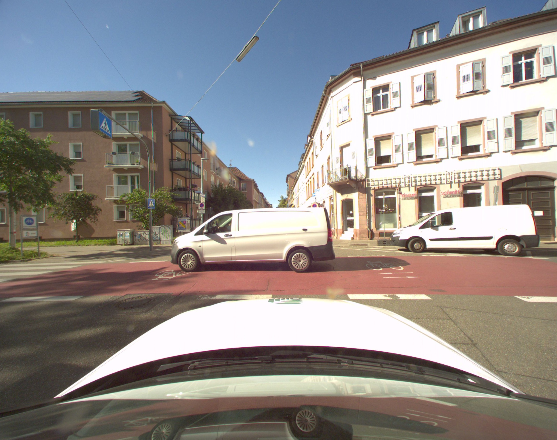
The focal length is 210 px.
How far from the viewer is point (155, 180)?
18682mm

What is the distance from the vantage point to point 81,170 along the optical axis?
18556 mm

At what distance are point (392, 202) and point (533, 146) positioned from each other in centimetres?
882

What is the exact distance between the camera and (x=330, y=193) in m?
18.0

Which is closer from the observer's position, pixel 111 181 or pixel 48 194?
pixel 48 194

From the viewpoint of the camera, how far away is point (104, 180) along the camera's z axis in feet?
61.0

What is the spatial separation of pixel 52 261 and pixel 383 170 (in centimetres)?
1886

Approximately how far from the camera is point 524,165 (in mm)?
11645

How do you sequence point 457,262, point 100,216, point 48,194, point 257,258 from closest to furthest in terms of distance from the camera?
point 257,258, point 457,262, point 48,194, point 100,216

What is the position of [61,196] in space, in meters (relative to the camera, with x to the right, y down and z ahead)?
(-16.34, -1.65, 15.39)

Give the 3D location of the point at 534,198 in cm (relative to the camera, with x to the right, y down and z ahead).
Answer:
(1413, -110, 1167)

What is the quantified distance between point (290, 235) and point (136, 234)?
13927mm

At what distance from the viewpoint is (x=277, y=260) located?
6.15 metres

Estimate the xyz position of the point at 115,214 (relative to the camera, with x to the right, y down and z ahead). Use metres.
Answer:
(-15.08, -0.39, 18.80)

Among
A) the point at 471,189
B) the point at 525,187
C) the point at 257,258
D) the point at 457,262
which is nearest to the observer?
the point at 257,258

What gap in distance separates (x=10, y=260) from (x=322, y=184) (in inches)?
839

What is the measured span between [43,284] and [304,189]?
33.4m

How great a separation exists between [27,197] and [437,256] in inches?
761

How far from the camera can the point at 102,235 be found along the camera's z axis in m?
18.5

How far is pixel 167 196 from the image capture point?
15404 mm

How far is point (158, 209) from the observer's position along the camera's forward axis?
1531cm

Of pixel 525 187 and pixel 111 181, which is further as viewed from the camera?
pixel 111 181
